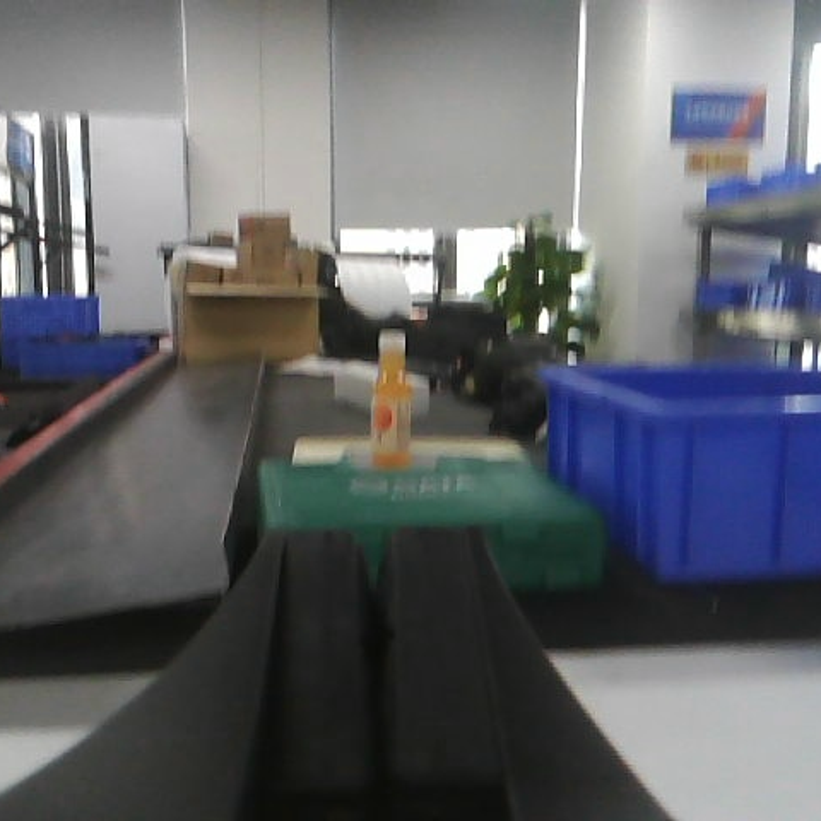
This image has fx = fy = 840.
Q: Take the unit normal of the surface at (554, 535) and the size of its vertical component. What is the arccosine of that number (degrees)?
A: 83°
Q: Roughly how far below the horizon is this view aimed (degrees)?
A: 11°
